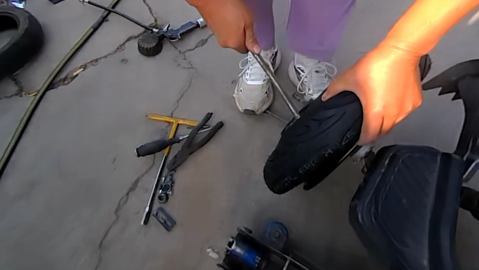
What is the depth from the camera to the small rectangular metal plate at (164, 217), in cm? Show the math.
Opposite edges: (156, 210), (173, 227)
Actual size across the line of sight: about 5.8 cm
Apparent size = sqrt((173 - 156)^2 + (227 - 210)^2) = 24 px
Focal length: about 280 px
Depth = focal length * actual size / apparent size = 280 * 5.8 / 24 = 67.7 cm
